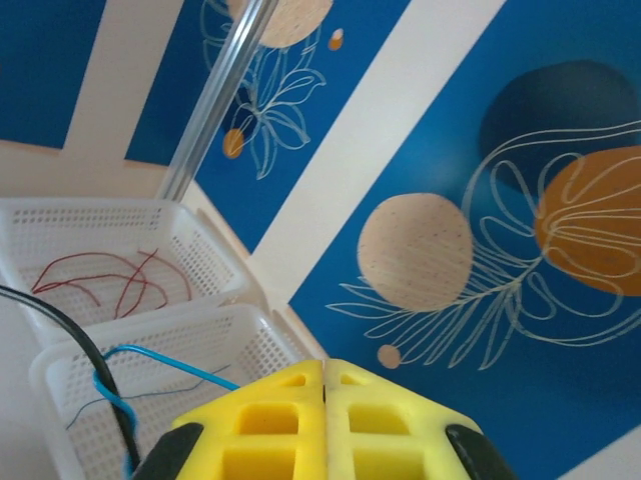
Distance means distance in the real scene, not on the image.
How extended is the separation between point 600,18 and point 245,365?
67.3 centimetres

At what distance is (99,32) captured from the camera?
60.4cm

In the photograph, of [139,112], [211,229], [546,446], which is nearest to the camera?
[546,446]

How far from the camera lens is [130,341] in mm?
507

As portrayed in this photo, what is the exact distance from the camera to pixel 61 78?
614 mm

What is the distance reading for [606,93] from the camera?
41.8 cm

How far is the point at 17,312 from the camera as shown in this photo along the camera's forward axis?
549mm

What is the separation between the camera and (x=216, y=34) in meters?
0.719

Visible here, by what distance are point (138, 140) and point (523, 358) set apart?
0.748m

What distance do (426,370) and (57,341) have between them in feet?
1.507

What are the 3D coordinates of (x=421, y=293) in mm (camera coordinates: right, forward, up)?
(142, 545, -74)

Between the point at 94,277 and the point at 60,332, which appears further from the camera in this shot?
the point at 94,277

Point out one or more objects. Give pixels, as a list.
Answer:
- thin blue wire [171, 362]

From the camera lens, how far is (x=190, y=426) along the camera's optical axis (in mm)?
64

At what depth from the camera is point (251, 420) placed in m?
0.072

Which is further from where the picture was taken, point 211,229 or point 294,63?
point 211,229

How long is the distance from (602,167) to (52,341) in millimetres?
636

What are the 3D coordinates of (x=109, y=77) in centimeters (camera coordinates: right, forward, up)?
(-35.1, 65.6, 27.4)
